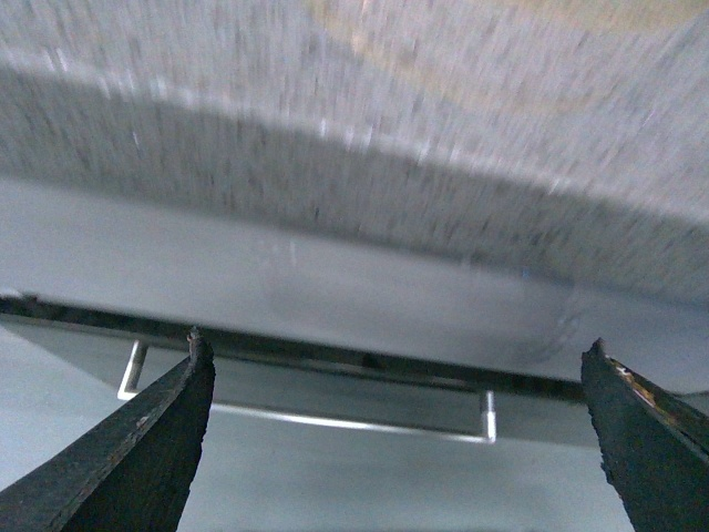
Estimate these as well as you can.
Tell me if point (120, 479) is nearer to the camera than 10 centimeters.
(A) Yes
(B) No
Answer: (A) Yes
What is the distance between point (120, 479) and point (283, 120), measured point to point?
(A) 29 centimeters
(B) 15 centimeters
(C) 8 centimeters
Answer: (C) 8 centimeters
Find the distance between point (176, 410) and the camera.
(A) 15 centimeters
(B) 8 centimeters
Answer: (B) 8 centimeters
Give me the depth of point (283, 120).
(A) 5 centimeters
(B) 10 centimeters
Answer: (B) 10 centimeters
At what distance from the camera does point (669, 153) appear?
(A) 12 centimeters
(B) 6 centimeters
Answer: (A) 12 centimeters
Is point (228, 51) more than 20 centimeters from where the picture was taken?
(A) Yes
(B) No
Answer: (B) No
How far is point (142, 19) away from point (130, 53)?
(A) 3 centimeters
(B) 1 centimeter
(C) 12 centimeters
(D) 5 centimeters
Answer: (B) 1 centimeter
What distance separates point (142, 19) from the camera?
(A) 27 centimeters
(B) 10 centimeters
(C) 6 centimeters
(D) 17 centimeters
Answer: (B) 10 centimeters
